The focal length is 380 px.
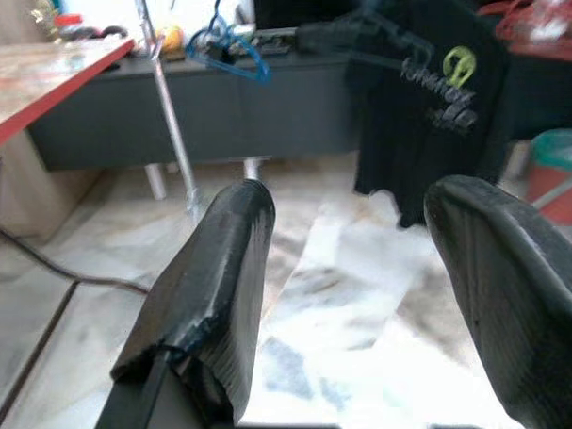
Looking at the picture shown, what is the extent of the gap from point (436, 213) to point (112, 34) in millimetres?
1667

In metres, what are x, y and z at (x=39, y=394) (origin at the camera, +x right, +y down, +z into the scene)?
(-0.590, 0.430, 0.915)

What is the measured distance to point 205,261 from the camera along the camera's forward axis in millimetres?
64

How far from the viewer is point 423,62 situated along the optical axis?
824 mm

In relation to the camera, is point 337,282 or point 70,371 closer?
point 70,371

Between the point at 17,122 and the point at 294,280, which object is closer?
the point at 17,122

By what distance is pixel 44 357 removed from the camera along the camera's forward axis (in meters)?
0.994

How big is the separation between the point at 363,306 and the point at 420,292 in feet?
0.580

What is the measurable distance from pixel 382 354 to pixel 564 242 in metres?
0.955

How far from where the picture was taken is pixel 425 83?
838 mm

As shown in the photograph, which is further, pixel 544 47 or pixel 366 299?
pixel 366 299

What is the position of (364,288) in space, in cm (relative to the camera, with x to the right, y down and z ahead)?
(23.3, 21.9, 111.7)

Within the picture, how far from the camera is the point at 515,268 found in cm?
6.3

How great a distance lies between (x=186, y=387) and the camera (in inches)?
2.54

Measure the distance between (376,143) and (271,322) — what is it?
0.572m

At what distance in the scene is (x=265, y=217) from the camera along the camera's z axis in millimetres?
87

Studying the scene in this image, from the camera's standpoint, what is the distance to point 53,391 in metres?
0.917
